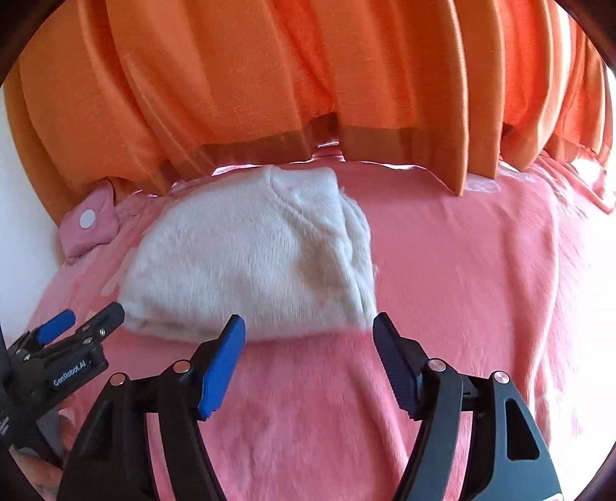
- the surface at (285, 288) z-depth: 7.0 inches.
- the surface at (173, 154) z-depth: 15.7 inches.
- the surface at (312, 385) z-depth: 6.9 inches.
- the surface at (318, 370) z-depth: 7.1 inches.
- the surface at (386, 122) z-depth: 12.7 inches.
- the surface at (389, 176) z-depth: 13.9 inches.
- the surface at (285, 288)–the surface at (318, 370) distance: 3.0 inches.
